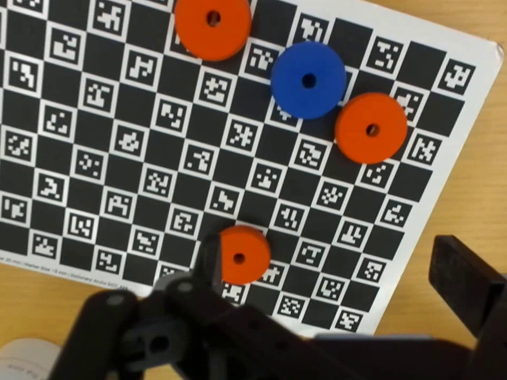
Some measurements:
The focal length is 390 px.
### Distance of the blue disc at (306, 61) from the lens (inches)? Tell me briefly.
Along the camera's viewing axis, the blue disc at (306, 61) is 7.6 inches out.

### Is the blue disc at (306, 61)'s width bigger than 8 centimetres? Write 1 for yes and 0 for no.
0

